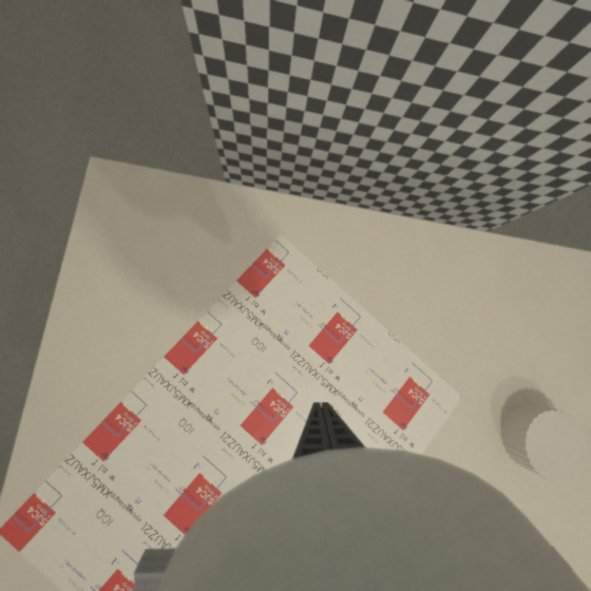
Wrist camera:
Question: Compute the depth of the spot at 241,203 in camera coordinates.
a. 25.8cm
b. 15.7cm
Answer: a.

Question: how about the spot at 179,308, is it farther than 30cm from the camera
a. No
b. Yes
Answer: a.

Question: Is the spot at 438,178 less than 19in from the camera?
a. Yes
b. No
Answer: b.

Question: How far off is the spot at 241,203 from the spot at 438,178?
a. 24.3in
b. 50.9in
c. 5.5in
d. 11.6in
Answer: a.

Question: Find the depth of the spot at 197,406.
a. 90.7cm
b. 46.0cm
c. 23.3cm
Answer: c.

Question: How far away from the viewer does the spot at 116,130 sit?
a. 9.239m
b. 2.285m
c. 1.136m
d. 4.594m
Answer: c.

